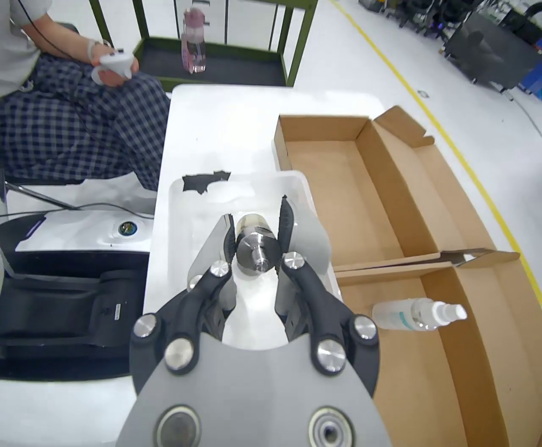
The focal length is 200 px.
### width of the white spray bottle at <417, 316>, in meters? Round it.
0.04

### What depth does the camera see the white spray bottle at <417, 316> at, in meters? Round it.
0.23

